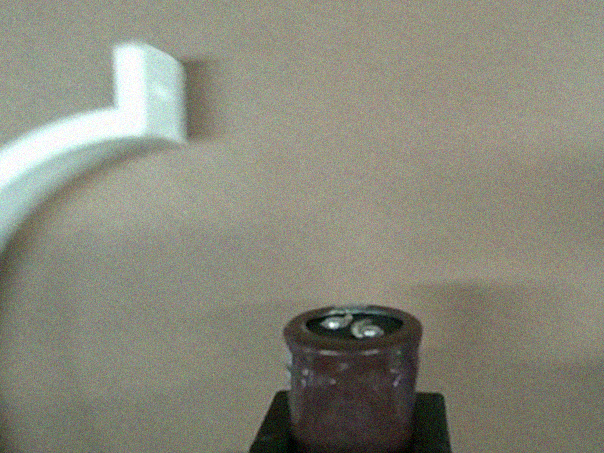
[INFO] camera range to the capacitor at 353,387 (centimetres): 13
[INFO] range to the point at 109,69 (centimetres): 21
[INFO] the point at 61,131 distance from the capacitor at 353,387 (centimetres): 11
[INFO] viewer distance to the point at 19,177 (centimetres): 19
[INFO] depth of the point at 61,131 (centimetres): 19
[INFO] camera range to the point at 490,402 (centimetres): 19
